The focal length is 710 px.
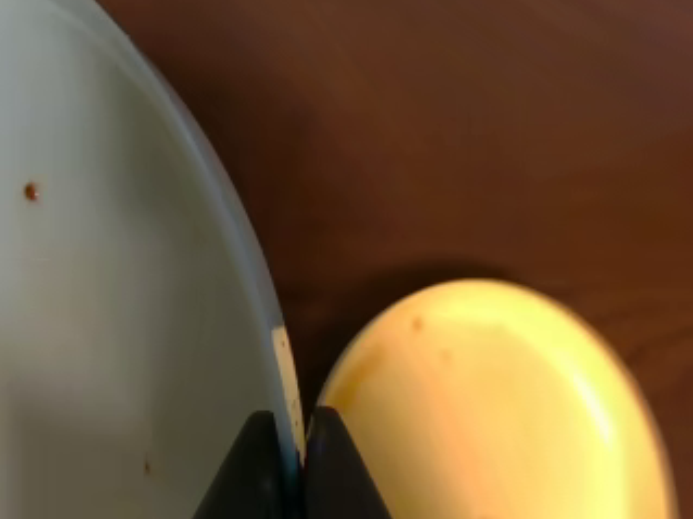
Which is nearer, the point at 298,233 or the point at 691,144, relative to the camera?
the point at 298,233

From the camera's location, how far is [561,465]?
0.345 meters

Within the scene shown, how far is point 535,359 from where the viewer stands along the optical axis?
348 mm

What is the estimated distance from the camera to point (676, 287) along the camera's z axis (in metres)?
0.440

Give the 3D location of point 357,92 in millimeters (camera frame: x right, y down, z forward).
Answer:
(5, -89, 371)

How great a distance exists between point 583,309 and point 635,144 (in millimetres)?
131

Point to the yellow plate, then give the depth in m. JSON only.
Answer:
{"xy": [509, 457], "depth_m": 0.333}

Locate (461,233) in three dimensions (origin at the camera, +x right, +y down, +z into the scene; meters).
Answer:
(0.059, -0.014, 0.376)

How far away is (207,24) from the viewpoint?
0.340 metres

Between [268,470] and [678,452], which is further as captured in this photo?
[678,452]

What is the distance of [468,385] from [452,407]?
1.3 centimetres

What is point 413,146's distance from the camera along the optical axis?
37.8cm

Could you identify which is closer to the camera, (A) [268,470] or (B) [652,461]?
(A) [268,470]

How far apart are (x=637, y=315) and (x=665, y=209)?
3.22 inches

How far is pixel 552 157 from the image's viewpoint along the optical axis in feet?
1.392

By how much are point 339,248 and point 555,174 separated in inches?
6.14

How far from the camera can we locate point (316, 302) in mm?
324

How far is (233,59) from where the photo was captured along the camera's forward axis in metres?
0.341
